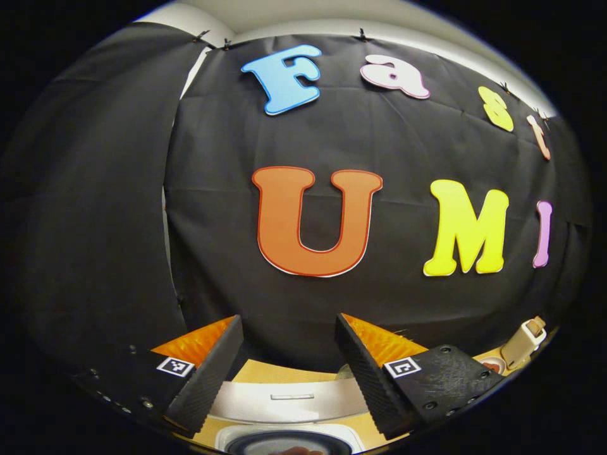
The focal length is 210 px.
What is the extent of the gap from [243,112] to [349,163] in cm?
19.2

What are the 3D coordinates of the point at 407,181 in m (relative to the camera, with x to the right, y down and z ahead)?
(0.134, -0.067, 0.229)

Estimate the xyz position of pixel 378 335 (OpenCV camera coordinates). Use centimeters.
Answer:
(4.8, 7.7, 10.3)

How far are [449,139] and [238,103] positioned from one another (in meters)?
0.321

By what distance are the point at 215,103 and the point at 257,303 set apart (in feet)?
1.493

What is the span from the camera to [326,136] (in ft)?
0.793

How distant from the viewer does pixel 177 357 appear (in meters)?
0.067

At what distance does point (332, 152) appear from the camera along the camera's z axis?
248mm

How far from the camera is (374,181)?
9.67 inches

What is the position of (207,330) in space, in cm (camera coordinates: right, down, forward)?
(-6.4, 7.8, 10.8)

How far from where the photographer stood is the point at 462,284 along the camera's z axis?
9.60 inches

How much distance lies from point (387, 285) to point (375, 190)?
6.52 inches

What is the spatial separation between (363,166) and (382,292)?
0.217m

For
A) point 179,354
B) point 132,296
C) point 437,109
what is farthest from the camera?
point 132,296

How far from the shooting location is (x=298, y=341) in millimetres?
385

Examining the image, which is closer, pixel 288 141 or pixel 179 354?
pixel 179 354

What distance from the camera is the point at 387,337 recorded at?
0.326ft

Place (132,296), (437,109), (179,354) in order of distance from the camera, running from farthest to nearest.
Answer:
(132,296)
(437,109)
(179,354)

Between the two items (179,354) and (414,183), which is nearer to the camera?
(179,354)

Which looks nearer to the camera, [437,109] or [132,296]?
[437,109]

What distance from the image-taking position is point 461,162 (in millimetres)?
200

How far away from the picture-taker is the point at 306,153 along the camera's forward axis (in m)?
0.261

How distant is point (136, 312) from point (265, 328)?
12.35 inches
